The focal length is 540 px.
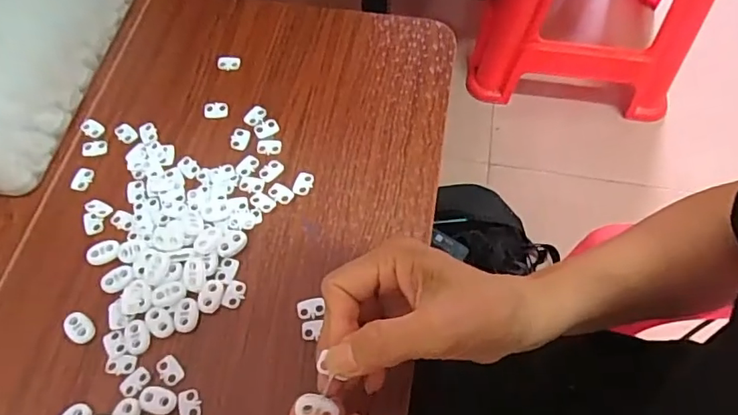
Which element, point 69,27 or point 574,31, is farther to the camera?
point 574,31

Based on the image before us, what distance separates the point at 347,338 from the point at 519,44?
0.84 m

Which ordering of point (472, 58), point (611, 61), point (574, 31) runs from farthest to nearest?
point (574, 31), point (472, 58), point (611, 61)

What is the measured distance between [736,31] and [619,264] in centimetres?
221.4

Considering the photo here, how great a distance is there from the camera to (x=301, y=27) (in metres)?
0.48

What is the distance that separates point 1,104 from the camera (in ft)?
1.38

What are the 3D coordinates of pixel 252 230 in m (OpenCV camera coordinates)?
(-0.084, 0.017, 0.388)

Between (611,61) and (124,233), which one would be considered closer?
(124,233)

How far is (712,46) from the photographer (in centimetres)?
205.3

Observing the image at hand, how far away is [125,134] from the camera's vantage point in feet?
1.41

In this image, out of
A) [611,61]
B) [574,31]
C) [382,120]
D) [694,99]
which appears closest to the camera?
[382,120]

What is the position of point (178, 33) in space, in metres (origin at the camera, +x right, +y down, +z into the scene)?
(-0.172, -0.158, 0.487)

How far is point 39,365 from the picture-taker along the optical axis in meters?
0.35

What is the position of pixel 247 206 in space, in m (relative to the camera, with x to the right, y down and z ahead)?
(-0.090, -0.001, 0.397)

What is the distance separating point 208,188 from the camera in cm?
40.3

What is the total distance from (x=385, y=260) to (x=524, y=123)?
2.810 ft

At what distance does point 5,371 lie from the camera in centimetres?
35.3

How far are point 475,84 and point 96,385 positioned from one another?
929 mm

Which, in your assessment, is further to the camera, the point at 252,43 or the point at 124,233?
the point at 252,43

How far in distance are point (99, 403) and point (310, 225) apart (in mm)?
176

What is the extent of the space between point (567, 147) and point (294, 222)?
0.79 metres

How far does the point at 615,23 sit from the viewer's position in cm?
130.2

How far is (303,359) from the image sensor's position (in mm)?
347
